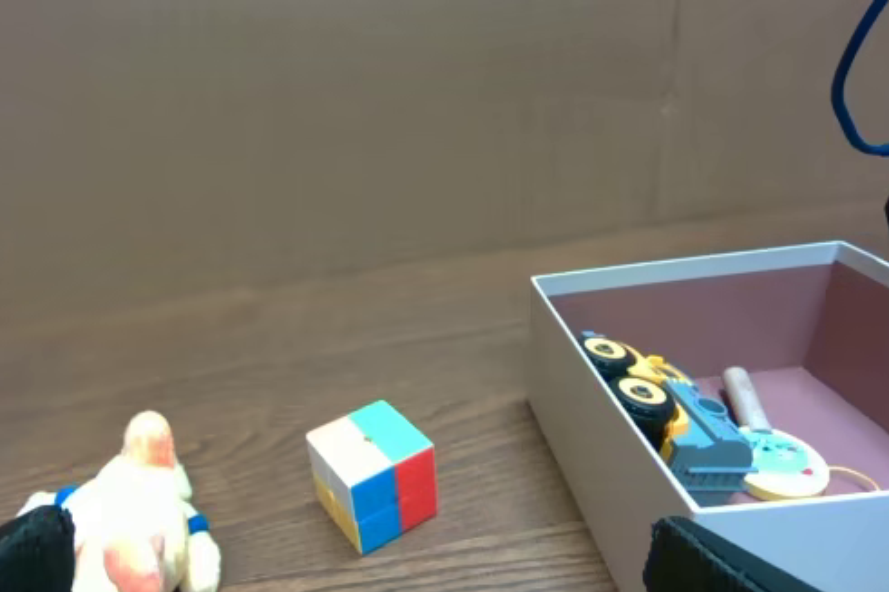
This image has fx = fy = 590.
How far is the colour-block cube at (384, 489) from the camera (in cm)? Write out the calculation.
Actual size ≈ 6.6 cm
Endpoints: (347, 415), (405, 530)
Apparent size = √((405 − 347)² + (530 − 415)²) = 129 px
Depth = focal length × actual size / apparent size = 590 × 6.6 / 129 = 30.2 cm
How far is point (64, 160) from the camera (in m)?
0.529
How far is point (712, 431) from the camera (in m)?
0.274
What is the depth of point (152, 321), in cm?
55.7
